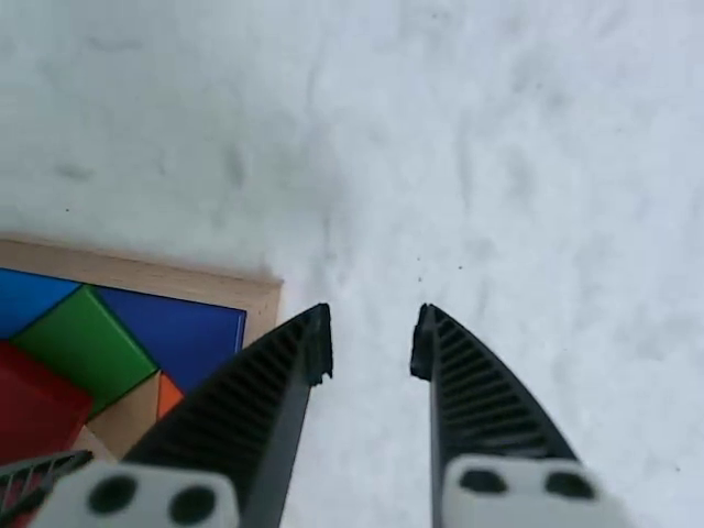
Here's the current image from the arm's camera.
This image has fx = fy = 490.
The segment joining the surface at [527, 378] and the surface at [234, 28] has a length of 0.153 metres.
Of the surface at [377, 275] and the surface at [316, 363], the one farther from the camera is the surface at [377, 275].
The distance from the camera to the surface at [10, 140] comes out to 0.159 metres.
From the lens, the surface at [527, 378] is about 0.178 metres away.
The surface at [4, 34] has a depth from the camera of 0.154 metres.
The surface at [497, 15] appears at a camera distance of 0.155 metres.
